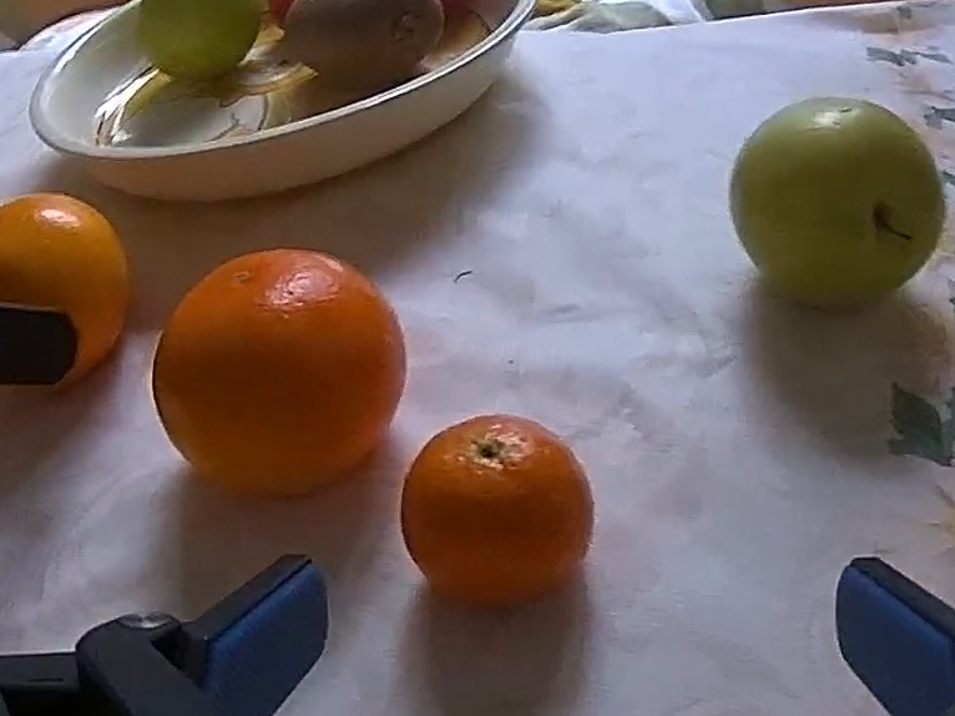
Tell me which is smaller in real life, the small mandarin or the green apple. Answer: The small mandarin
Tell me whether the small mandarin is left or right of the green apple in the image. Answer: Left
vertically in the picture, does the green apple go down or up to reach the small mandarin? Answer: Down
